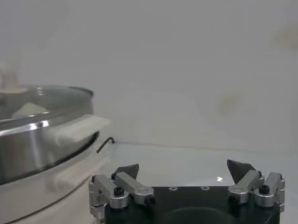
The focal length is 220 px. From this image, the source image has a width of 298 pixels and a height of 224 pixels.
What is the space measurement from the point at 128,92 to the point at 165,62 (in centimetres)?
14.5

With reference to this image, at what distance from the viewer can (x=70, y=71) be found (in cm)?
71.9

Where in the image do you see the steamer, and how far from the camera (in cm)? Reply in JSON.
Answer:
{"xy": [12, 155], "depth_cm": 27.2}

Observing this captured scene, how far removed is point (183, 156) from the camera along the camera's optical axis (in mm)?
615

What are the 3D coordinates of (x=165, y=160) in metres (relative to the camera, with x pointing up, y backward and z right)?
(-0.133, -0.604, 0.047)

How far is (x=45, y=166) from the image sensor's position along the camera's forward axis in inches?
11.76

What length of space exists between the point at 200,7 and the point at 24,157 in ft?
1.633

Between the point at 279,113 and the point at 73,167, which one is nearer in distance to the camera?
the point at 73,167

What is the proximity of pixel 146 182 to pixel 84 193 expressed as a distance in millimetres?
180

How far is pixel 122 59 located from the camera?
646 mm

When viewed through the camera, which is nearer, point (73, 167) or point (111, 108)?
point (73, 167)

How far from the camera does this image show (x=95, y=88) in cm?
69.9

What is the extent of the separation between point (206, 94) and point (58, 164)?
42.5cm

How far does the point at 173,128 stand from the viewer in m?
0.662

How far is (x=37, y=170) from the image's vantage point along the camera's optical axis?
293 mm

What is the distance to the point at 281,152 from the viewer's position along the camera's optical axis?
0.589 meters

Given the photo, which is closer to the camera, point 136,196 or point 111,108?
point 136,196

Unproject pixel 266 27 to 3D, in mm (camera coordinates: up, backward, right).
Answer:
(207, -515, 289)
